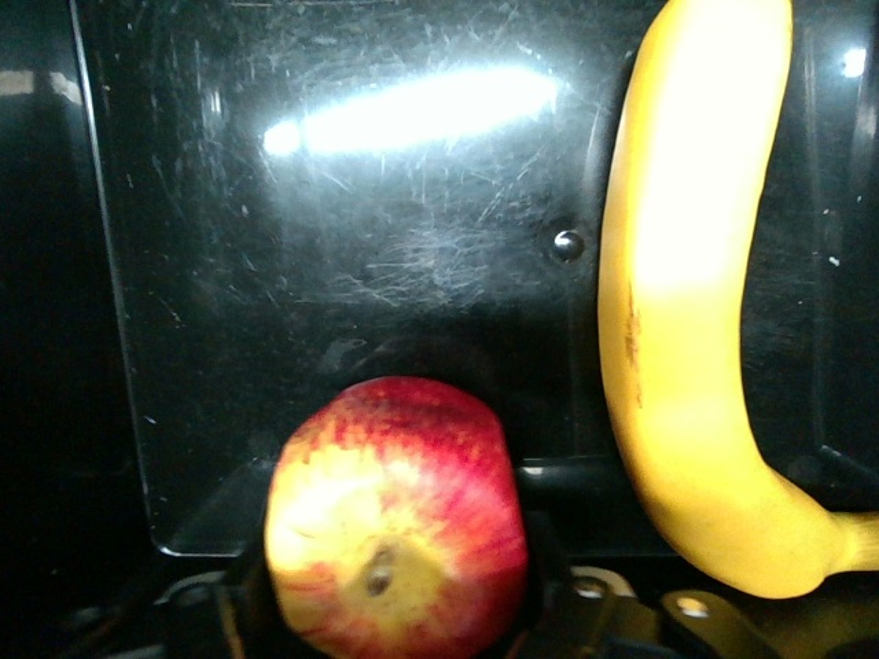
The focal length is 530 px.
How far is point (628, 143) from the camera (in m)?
0.138
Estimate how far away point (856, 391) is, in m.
0.174
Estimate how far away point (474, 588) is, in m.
0.119
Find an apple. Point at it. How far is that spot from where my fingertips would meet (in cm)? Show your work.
Where the fingertips would meet: pixel (410, 536), depth: about 16.4 cm
Apple: pixel (397, 519), depth: about 11.8 cm
Ahead = object depth - fingertip depth = 11.8 - 16.4 = -4.6 cm
Right of the fingertips: about 0.0 cm
Down from the fingertips: about -2.1 cm
Total distance = sqrt(ahead^2 + right^2 + down^2) = sqrt((-4.6)^2 + 0.0^2 + (-2.1)^2) = 5.1 cm
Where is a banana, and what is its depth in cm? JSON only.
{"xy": [686, 301], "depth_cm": 13.2}
